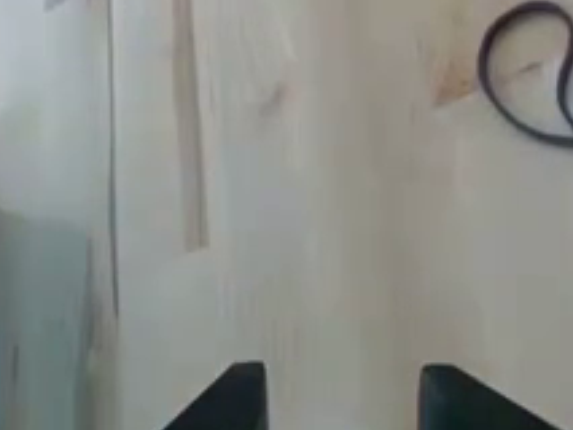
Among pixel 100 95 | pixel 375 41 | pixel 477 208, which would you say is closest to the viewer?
pixel 477 208

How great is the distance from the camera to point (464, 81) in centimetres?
26.2

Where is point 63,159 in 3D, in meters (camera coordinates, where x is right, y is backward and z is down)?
(-0.094, -0.365, -0.023)

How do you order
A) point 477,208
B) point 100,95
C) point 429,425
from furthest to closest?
point 100,95 → point 477,208 → point 429,425

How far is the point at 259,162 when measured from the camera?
0.300 m

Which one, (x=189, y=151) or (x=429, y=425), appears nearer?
(x=429, y=425)

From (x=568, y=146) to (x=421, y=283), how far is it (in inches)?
2.14

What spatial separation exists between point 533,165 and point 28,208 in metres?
0.218

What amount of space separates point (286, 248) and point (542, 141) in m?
0.086

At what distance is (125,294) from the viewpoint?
315 mm

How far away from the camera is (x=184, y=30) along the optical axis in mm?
348

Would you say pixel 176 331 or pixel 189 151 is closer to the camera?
pixel 176 331

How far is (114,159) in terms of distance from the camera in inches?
13.62

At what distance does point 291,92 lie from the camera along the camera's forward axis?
0.989 feet

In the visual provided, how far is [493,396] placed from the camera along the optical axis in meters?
0.096

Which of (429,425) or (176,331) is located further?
(176,331)

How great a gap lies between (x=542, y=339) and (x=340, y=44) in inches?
4.96

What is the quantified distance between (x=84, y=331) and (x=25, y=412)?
3.9 centimetres

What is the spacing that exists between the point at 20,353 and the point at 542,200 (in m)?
0.210

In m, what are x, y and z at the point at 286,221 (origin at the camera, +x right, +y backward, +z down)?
(0.000, -0.283, 0.002)

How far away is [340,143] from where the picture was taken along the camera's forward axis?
0.924 ft

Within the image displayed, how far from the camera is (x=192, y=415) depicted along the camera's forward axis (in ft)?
0.292

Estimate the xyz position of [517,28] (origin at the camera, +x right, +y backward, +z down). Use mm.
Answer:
(67, -258, -54)
